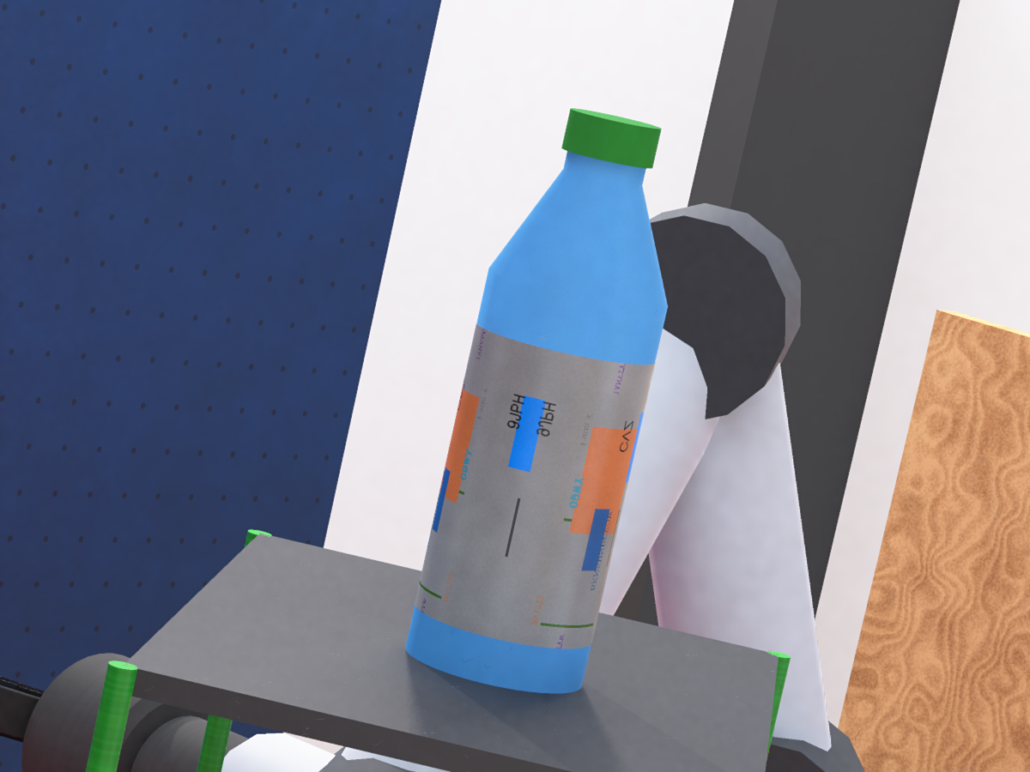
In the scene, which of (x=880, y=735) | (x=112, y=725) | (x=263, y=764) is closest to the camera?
(x=112, y=725)

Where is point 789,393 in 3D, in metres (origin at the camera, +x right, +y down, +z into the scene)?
(0.342, 0.009, 4.649)

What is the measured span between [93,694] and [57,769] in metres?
0.034

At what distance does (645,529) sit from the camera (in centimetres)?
151.8

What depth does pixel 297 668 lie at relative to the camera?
1.149m

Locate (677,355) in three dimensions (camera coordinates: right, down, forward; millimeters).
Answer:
(67, -13, 1539)

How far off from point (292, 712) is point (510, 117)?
13.001 ft

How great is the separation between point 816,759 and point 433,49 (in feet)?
11.796

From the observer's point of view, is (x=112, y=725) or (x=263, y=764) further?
(x=263, y=764)

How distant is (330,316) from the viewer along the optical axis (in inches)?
92.33

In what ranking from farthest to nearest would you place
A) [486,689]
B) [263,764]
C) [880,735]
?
[880,735] → [263,764] → [486,689]

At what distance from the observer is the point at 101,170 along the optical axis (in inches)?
85.48

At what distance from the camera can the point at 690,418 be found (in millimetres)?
1535

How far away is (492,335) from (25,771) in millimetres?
443

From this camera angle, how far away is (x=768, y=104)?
447.1cm

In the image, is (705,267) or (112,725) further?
(705,267)

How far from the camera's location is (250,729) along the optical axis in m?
2.386

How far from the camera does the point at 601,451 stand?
1.182 m

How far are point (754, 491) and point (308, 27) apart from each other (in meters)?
0.783

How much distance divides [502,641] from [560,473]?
0.057 metres

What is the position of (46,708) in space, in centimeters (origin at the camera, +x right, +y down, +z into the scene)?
(-19.3, 13.3, 153.5)

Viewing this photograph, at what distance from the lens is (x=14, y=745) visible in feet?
7.336

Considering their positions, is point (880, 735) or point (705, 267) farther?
point (880, 735)
